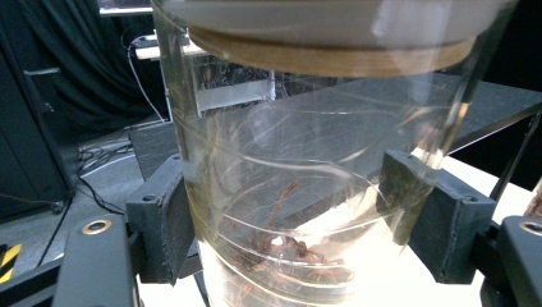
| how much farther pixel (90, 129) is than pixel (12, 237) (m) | 0.60 |
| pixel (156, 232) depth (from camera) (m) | 0.07 |
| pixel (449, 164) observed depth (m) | 0.62 |
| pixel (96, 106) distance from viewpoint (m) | 1.80 |
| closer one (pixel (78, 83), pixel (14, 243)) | pixel (14, 243) |
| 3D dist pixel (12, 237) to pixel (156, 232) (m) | 1.68 |
